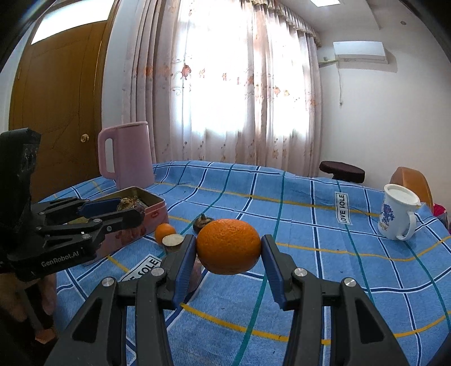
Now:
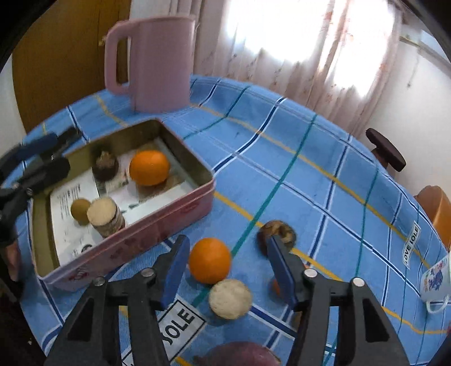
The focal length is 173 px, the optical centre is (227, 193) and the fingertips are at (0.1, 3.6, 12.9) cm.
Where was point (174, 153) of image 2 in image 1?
[145, 203]
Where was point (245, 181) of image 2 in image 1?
[188, 209]
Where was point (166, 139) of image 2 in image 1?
[141, 197]
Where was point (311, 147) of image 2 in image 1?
[232, 183]
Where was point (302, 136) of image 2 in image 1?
[225, 180]
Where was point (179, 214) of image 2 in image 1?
[149, 218]
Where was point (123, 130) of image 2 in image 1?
[114, 193]
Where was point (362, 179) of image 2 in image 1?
[274, 187]
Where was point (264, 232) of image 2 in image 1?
[195, 222]
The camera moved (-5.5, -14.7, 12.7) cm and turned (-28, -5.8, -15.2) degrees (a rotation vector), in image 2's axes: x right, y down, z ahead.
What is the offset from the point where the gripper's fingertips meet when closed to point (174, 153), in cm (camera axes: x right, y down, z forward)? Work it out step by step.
In image 1: (145, 203)
Lens distortion: small
With the camera's turn undone = (145, 203) rotated by (28, 5.8, 15.2) degrees = (169, 93)
Shift in y = 93 - 153 = -60 px
Pixels from centre = 93 - 193 = -100 px
Depth = (focal length × move down - pixels from centre × move ahead) / shift = (173 × (-14.7) - (-100) × 12.7) / (-60) = (-2543.1 - (-1270)) / (-60) = -1273.1 / (-60) = 21.2 cm
Right of the camera ≈ -6.8 cm
Down from the camera ≈ -5.2 cm
Offset = (right, down, depth) - fingertips = (-6.8, -5.2, 21.2) - (0.1, 3.6, 12.9) = (-6.9, -8.8, 8.3) cm
Between the fingers? no
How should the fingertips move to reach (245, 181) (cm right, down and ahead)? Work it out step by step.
In image 1: (188, 209)
Lens distortion: small
With the camera's turn undone = (188, 209) rotated by (28, 5.8, 15.2) degrees = (212, 112)
Shift in y = 112 - 181 = -69 px
Pixels from centre = 112 - 193 = -81 px
Depth = (focal length × move down - pixels from centre × move ahead) / shift = (173 × (-14.7) - (-81) × 12.7) / (-69) = (-2543.1 - (-1028.7)) / (-69) = -1514.4 / (-69) = 21.9 cm
Right of the camera = (x - centre x) × depth / focal length = (245 - 227) × 21.9 / 173 = 2.3 cm
Down from the camera = (y - centre y) × depth / focal length = (181 - 193) × 21.9 / 173 = -1.5 cm
Offset = (right, down, depth) - fingertips = (2.3, -1.5, 21.9) - (0.1, 3.6, 12.9) = (2.2, -5.1, 9.0) cm
Between the fingers? no
